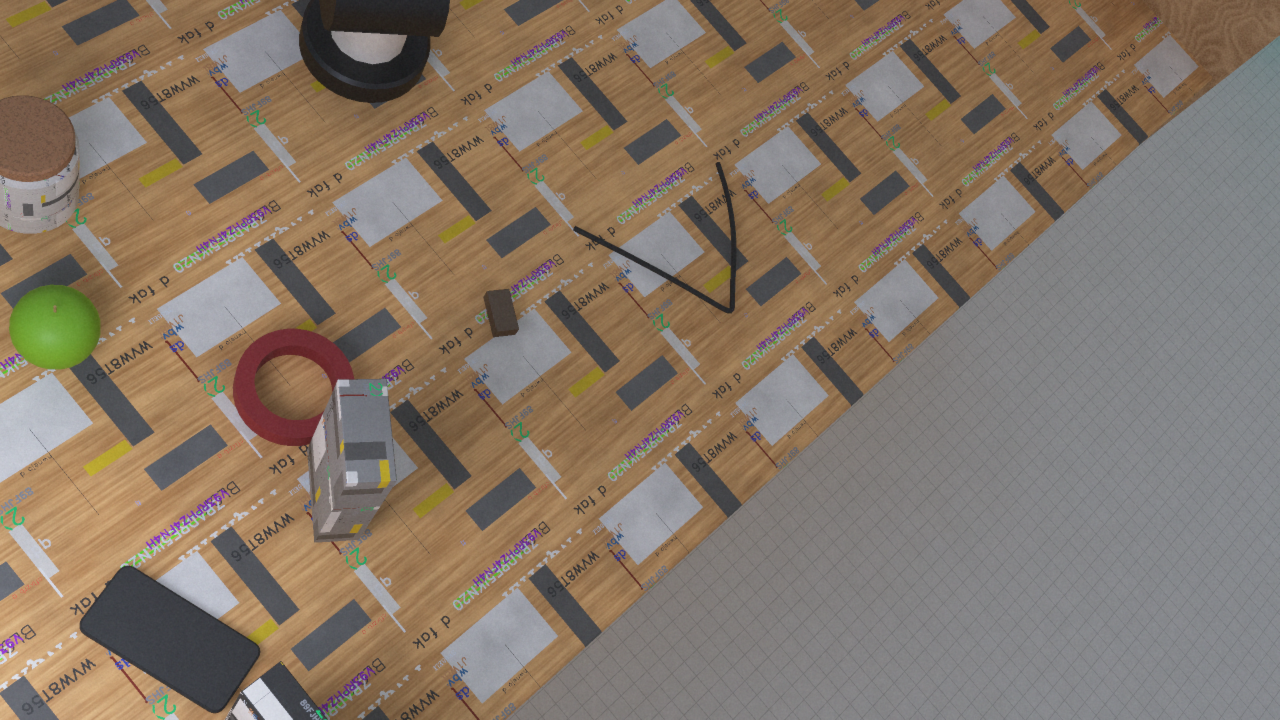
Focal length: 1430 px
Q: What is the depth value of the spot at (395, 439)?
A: 1.39 metres.
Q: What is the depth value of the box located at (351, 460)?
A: 1.17 metres.
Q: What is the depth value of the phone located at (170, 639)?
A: 1.24 metres.
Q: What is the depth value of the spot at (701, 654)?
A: 2.23 metres.
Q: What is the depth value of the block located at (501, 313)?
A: 1.46 metres.
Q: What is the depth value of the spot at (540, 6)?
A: 1.65 metres.
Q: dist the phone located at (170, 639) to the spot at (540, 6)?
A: 0.82 metres.
